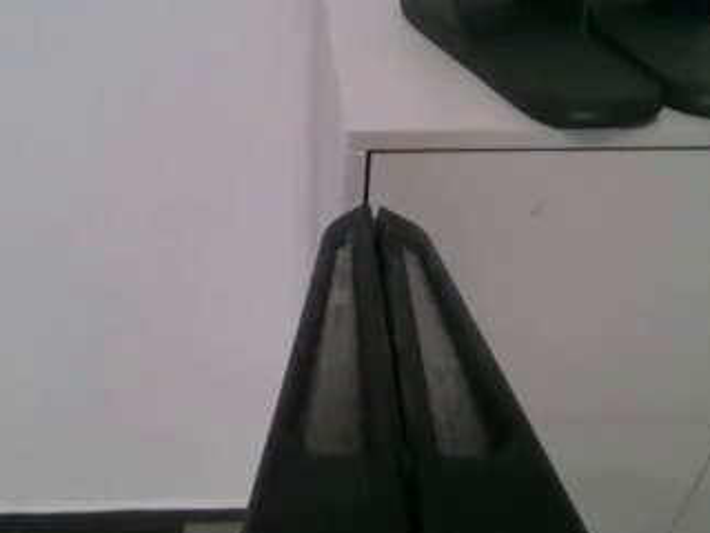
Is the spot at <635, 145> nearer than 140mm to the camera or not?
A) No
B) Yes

A

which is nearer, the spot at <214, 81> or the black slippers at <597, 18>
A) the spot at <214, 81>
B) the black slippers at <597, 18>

B

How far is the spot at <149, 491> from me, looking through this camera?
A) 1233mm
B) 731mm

B

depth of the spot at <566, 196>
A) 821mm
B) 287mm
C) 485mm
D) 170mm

B

